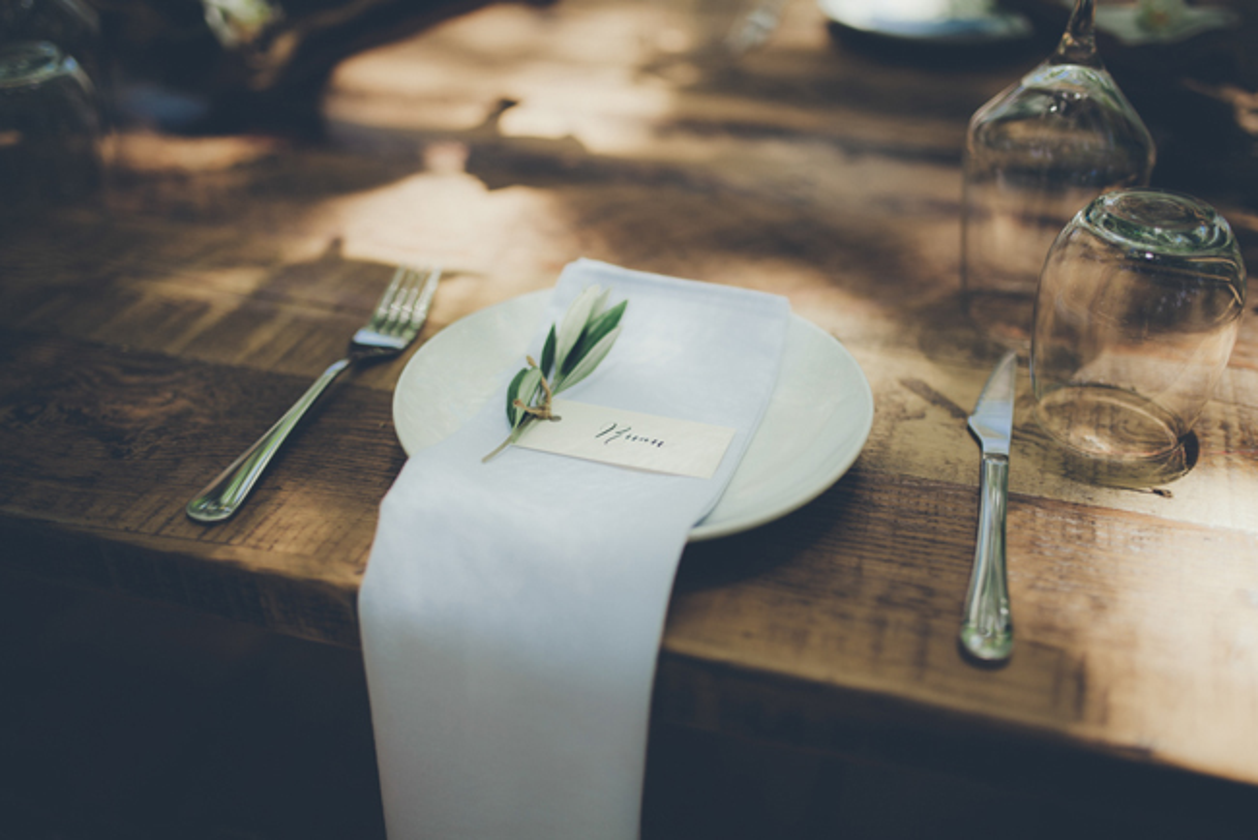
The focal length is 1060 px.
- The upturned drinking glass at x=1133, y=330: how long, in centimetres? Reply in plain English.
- The physical length of the upturned drinking glass at x=1133, y=330 comes to roughly 12.9 centimetres.
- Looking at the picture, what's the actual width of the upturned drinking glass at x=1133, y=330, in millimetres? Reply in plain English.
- The upturned drinking glass at x=1133, y=330 has a width of 86 millimetres.
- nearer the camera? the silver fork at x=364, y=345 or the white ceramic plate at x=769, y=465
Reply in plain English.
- Of the silver fork at x=364, y=345 and the white ceramic plate at x=769, y=465, the lower depth value goes to the white ceramic plate.
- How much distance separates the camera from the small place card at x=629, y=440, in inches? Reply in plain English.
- The distance from the camera to the small place card at x=629, y=440 is 17.2 inches.
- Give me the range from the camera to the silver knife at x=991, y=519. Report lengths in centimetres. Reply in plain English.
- The camera is separated from the silver knife at x=991, y=519 by 42.0 centimetres.
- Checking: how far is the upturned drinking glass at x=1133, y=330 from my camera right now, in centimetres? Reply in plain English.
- The range from the camera to the upturned drinking glass at x=1133, y=330 is 46.2 centimetres.
